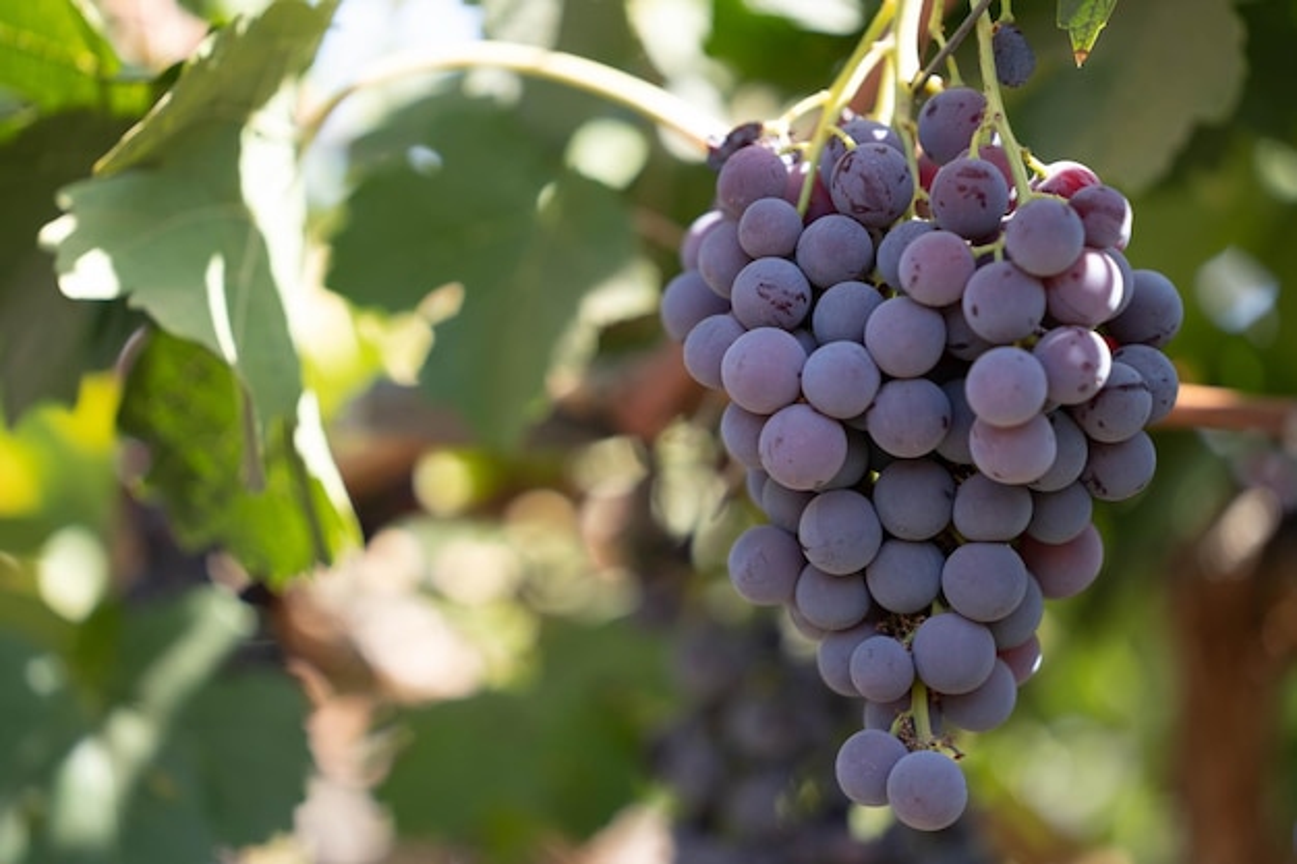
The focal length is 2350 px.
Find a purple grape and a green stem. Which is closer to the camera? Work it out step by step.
Purple grape: at (840, 531), depth ≈ 44.2 cm
Green stem: at (533, 69), depth ≈ 58.4 cm
Compare the depths: 44.2 < 58.4
Closer to the camera: purple grape
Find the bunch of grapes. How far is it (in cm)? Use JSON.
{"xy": [923, 411], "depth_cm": 43.4}
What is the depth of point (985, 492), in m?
0.437
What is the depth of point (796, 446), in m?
0.436
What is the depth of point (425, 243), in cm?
71.8
